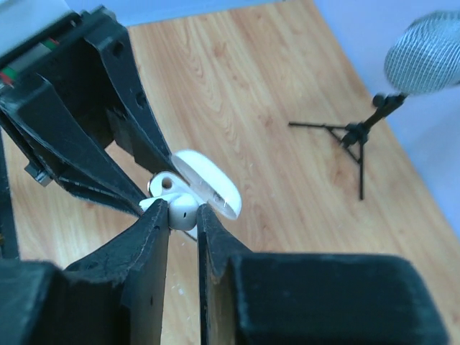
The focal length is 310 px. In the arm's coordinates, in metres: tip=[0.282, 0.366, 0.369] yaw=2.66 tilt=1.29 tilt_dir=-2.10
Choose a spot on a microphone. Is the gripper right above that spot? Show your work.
Microphone: pixel (436, 55)
Where the gripper would land: (182, 208)
Error right in the picture ≈ 0.146 m
Error up in the picture ≈ 0.091 m
Picture right, in the arm's axes = (cos(yaw), sin(yaw)) = (cos(2.66), sin(2.66)) = (-0.886, 0.463)
Picture up, in the arm's axes = (-sin(yaw), cos(yaw)) = (-0.463, -0.886)
Move = error right * picture right + error up * picture up = 0.146 * (-0.886, 0.463) + 0.091 * (-0.463, -0.886) = (-0.171, -0.013) m
New position = tip + move = (0.282, 0.366) + (-0.171, -0.013) = (0.111, 0.353) m
Length of the move = sqrt((-0.171)^2 + (-0.013)^2) = 0.171 m
Lined up (within 0.02 m)? 0.171 >= 0.02, so no
